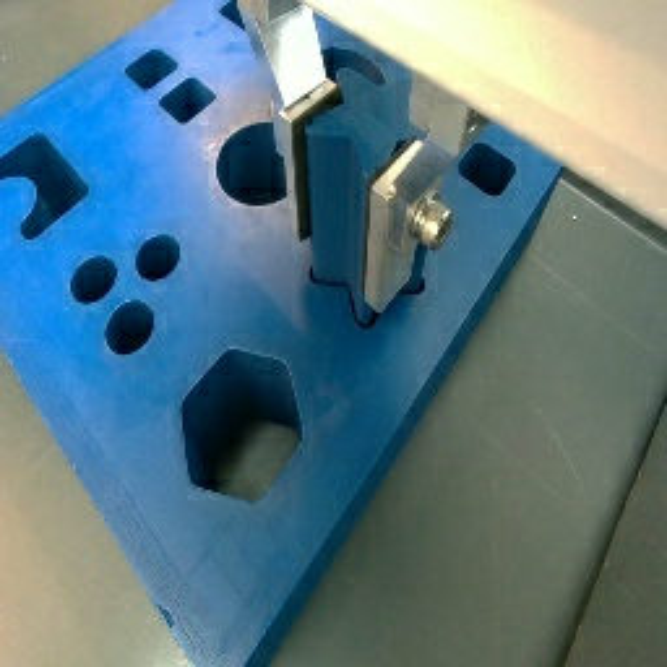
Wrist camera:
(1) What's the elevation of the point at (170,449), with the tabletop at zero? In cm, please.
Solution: 5.5 cm
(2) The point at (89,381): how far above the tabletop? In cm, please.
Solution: 5.5 cm
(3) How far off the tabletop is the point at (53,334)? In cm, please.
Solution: 5.6 cm
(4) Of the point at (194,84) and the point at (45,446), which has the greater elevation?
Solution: The point at (194,84)
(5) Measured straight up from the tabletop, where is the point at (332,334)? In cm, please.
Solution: 5.6 cm
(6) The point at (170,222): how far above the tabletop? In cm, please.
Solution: 5.7 cm
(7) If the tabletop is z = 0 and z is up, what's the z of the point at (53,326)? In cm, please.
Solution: 5.6 cm
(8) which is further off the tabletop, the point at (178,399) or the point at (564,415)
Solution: The point at (178,399)
